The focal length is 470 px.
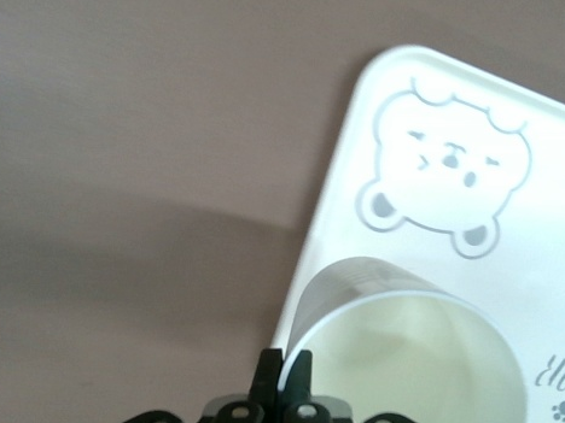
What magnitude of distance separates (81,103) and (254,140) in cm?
9.0

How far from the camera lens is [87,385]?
0.266 meters

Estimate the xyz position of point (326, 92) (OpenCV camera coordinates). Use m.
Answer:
(0.025, -0.066, 0.260)

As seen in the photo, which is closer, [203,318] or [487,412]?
[487,412]

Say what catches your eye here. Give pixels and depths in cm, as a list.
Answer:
- held cup (413,375): 20.8 cm

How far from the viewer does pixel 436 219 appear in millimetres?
271

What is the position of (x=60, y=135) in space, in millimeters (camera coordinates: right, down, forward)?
(-114, -39, 248)

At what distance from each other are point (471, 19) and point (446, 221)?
0.118 m

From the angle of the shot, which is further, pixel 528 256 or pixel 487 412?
pixel 528 256

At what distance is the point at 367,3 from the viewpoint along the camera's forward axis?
0.840ft

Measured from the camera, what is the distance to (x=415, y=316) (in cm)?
21.7

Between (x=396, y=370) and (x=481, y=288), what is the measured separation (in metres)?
0.101

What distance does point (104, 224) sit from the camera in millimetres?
256

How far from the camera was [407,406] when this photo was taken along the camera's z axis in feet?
0.657

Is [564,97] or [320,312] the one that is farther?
[564,97]

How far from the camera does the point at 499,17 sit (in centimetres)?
26.5

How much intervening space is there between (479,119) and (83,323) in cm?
25.2

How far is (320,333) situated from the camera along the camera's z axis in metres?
0.228
